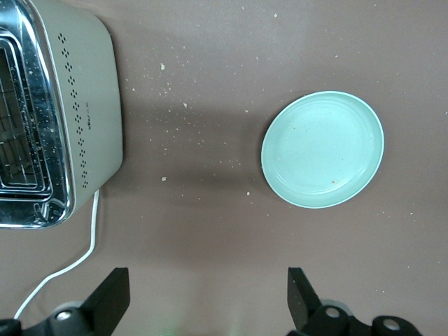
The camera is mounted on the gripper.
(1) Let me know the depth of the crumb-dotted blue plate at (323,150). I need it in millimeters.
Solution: About 459 millimeters
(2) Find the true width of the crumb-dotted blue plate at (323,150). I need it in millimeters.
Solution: About 202 millimeters
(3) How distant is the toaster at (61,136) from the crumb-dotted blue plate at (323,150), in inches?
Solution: About 15.0 inches
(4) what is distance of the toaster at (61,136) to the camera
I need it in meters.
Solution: About 0.269 meters
